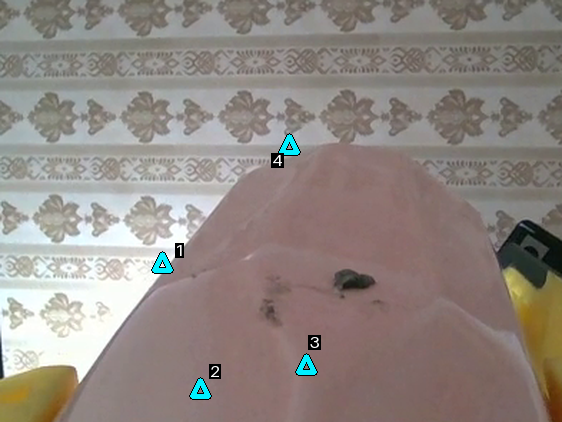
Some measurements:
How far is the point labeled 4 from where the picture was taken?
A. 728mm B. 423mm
A.
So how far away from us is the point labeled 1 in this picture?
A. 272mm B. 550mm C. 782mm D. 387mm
C.
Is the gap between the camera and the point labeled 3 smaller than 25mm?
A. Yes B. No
B.
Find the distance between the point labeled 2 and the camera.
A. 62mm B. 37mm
A.
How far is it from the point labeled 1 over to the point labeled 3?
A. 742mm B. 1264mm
A.
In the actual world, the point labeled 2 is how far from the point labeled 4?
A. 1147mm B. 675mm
B.
